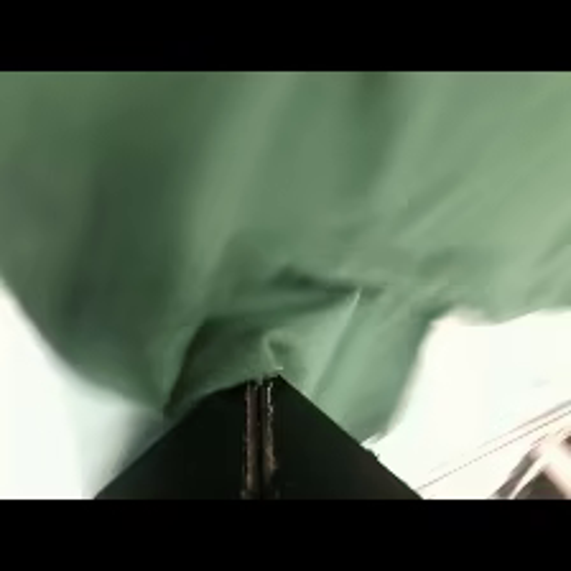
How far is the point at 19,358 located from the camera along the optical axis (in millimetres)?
169

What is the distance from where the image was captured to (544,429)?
58.5 cm

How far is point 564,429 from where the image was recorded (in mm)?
637

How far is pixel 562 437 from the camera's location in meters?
0.650

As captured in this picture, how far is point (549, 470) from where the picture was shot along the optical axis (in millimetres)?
686

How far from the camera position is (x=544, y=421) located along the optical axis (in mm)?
567

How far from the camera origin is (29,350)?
17.0 centimetres

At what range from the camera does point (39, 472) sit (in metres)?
0.201

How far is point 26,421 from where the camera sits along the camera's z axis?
0.185 meters
